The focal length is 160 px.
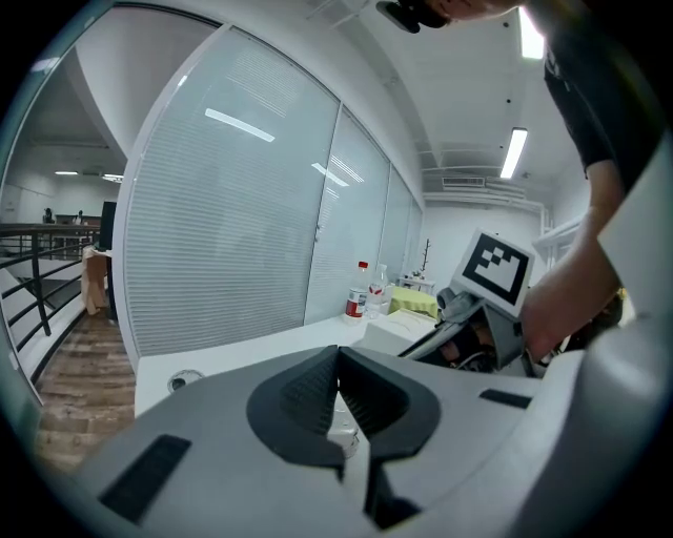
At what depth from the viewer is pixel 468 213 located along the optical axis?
9.923ft

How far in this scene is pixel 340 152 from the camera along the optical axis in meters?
1.183

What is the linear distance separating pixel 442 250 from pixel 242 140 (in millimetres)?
4096

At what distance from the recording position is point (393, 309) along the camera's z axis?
1.306 metres

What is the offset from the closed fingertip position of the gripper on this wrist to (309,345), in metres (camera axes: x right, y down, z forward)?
(-0.075, 0.143, 0.273)

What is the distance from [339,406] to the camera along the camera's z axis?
0.707ft

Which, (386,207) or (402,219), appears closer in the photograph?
(386,207)

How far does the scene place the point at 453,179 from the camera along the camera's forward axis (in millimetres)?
2615

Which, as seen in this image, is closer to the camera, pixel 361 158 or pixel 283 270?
pixel 283 270

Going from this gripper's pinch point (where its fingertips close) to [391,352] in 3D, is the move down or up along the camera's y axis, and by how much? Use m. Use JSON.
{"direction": "down", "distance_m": 0.144}

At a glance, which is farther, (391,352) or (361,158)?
(361,158)

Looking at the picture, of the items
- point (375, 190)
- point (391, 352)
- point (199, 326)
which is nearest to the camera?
point (391, 352)

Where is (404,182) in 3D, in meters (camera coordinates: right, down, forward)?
(1.150, -1.462, 2.353)

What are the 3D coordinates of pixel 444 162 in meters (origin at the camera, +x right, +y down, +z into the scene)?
(2.373, -2.344, 2.687)

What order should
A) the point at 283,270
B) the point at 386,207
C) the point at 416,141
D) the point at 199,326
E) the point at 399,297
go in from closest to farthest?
the point at 199,326, the point at 283,270, the point at 399,297, the point at 386,207, the point at 416,141

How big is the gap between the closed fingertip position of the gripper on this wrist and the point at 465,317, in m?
0.107

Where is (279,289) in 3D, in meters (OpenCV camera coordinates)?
(-0.378, 0.137, 1.022)

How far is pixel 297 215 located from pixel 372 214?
3.369ft

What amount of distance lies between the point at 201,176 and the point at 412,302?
163.9 centimetres

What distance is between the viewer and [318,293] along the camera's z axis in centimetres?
128.4

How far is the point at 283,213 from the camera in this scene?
941 mm

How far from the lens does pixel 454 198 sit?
295.6 cm

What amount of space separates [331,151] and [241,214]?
34.82 inches

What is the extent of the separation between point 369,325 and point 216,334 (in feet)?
2.864

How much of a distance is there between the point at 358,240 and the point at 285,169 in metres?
0.955

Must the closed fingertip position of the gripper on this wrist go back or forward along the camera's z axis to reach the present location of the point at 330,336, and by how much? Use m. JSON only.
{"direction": "forward", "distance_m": 0.336}

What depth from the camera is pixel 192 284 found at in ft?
2.044
